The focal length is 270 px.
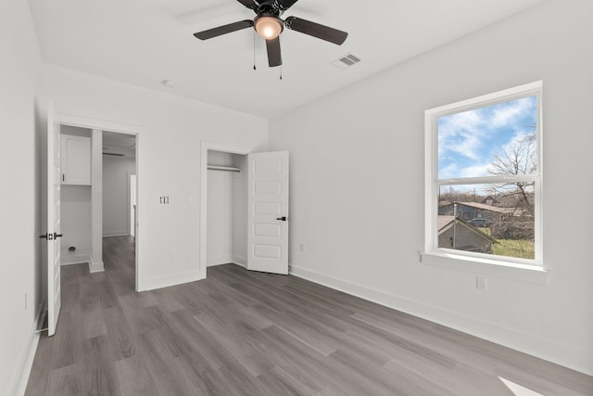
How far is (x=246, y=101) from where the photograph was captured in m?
4.25

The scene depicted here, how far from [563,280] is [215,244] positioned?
4815 millimetres

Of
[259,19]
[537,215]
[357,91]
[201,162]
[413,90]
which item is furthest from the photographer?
[201,162]

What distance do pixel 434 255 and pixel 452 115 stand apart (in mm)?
1506

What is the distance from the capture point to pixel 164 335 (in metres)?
2.53

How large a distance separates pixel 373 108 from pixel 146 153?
3154 mm

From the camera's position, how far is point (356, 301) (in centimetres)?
336

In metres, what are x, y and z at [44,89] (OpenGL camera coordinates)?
(-2.90, 1.25, -3.09)

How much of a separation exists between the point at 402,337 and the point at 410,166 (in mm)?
1771

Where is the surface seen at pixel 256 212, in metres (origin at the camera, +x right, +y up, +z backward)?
(-0.72, -0.27, -4.81)

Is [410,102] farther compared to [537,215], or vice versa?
[410,102]

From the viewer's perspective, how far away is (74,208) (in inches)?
211

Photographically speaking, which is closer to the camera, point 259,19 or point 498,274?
point 259,19

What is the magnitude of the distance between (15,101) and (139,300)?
2.50 metres

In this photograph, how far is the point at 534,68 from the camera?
222 cm

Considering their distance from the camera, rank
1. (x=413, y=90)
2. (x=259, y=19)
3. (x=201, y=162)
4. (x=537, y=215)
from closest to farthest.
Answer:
1. (x=259, y=19)
2. (x=537, y=215)
3. (x=413, y=90)
4. (x=201, y=162)

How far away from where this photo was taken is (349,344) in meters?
2.38

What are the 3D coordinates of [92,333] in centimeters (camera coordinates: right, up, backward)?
(-195, -129, -256)

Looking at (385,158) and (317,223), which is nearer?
(385,158)

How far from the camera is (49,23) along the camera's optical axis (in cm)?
238

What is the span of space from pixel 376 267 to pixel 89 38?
3.93 metres

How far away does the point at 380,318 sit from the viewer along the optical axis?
289 centimetres

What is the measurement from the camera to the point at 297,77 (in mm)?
3428
